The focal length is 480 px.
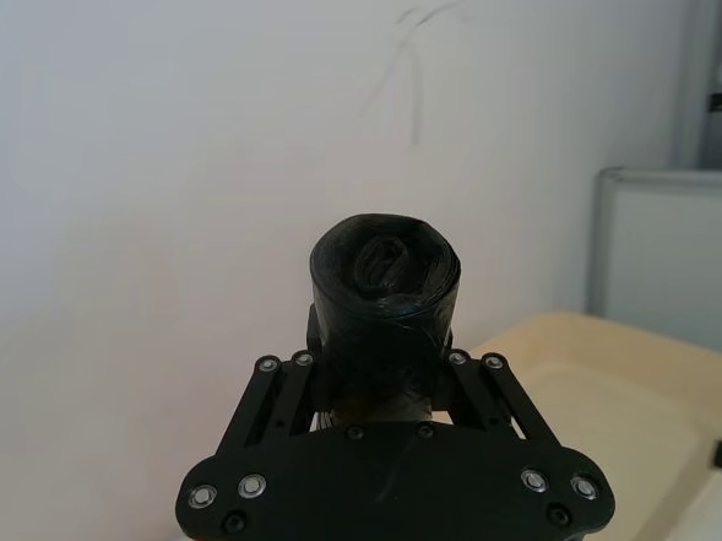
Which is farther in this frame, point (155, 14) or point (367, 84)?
point (367, 84)

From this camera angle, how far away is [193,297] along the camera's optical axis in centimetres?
40.9

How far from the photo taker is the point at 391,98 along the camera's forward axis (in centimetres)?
50.9

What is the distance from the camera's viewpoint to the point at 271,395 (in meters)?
0.148

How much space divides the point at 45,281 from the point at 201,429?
0.183 meters

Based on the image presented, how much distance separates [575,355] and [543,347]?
0.137 feet

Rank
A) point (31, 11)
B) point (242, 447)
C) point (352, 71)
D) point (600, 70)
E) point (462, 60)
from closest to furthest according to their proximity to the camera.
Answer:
point (242, 447), point (31, 11), point (352, 71), point (462, 60), point (600, 70)

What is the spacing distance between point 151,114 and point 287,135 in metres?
0.121

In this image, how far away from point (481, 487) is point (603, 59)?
84.6 cm

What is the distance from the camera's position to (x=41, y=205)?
1.060ft

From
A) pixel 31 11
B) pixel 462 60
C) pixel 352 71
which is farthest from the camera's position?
pixel 462 60

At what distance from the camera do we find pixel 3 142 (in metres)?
0.303

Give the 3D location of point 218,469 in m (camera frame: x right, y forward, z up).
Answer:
(-0.032, 0.108, -0.045)

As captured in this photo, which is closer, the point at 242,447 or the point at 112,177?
the point at 242,447

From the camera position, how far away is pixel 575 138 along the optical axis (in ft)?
2.485

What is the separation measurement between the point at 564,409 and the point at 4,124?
0.600m

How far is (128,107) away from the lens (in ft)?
1.135

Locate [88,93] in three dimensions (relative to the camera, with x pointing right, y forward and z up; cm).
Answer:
(-18.5, 32.8, 12.0)

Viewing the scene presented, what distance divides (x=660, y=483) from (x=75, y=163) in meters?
0.564

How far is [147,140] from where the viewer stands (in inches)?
14.15

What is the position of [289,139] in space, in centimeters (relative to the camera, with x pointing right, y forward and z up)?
(-6.5, 44.3, 11.9)

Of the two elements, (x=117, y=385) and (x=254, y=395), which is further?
(x=117, y=385)

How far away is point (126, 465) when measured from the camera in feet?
1.275
